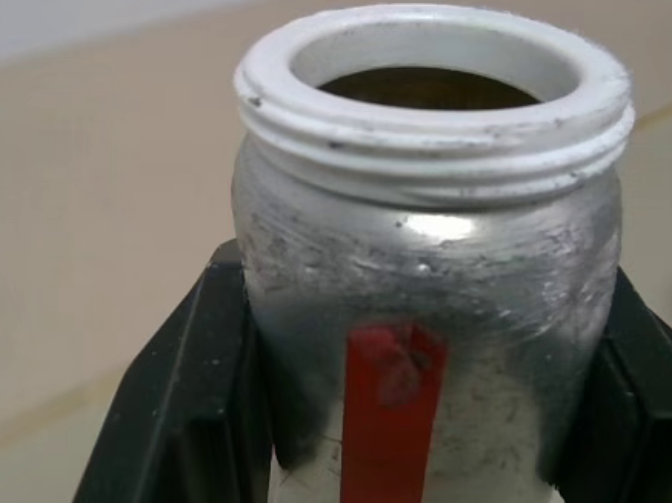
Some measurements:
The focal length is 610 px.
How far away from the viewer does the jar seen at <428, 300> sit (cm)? That's 5.6 centimeters.
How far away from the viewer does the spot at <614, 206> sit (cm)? That's 6.1 centimeters.
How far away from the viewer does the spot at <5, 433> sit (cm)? That's 20.4 centimeters.
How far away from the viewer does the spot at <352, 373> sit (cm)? That's 6.1 centimeters.
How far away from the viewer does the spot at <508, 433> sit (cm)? That's 6.6 centimeters.
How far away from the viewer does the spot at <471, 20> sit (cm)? That's 6.8 centimeters.
